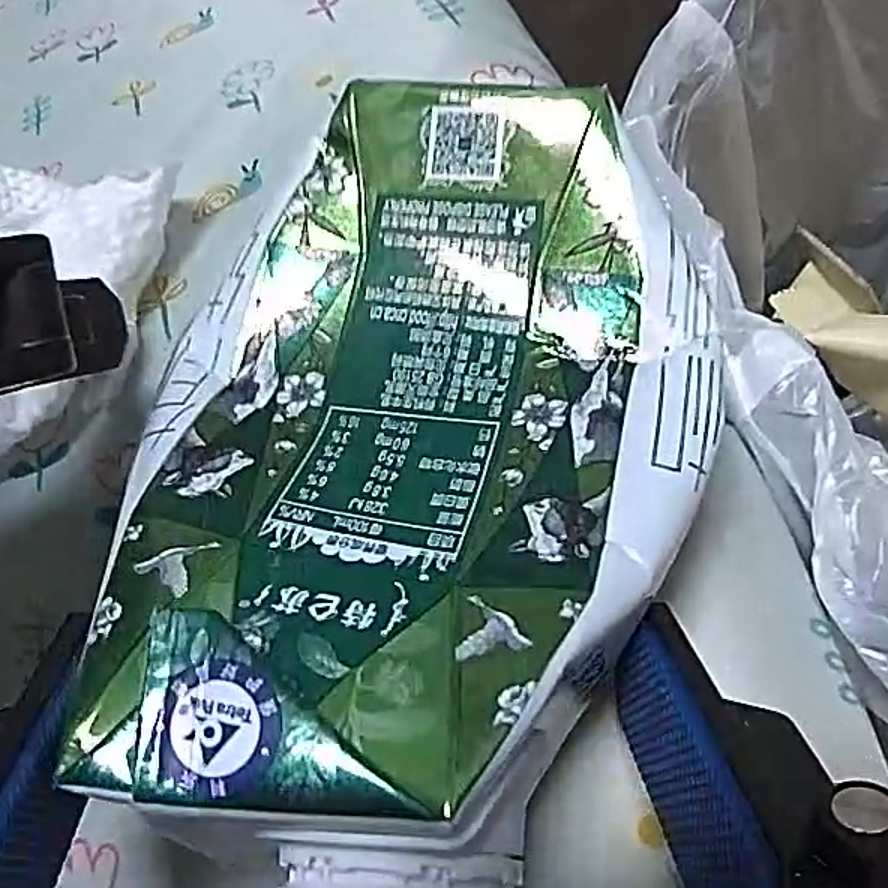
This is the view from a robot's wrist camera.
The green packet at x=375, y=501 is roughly 62 mm across.
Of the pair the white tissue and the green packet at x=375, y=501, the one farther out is the white tissue.
